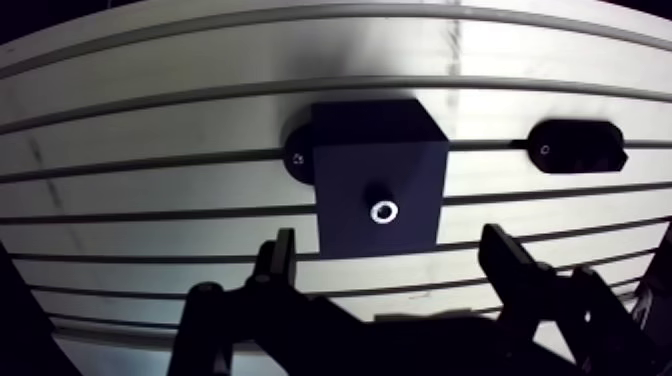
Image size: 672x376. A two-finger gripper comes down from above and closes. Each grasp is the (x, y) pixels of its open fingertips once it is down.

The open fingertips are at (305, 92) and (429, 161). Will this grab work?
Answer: No

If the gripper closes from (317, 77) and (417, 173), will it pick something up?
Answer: No

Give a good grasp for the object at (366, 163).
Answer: [[304, 176], [445, 125]]

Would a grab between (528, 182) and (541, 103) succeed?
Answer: No

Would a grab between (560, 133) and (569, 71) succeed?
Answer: No

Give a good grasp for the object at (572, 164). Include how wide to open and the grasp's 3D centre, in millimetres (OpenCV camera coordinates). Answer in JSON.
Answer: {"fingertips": [[569, 177], [579, 106]], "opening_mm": 65, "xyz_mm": [207, -39, 263]}

